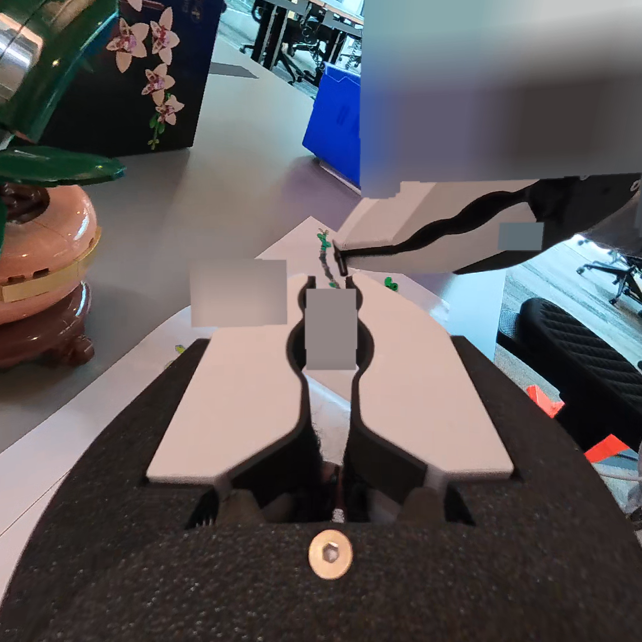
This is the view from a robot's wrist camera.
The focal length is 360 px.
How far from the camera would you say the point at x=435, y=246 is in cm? The point at x=435, y=246 sits 13.7 cm from the camera.
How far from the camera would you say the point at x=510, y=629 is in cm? The point at x=510, y=629 sits 4.4 cm from the camera.
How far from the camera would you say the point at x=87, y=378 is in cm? The point at x=87, y=378 sits 17.9 cm from the camera.
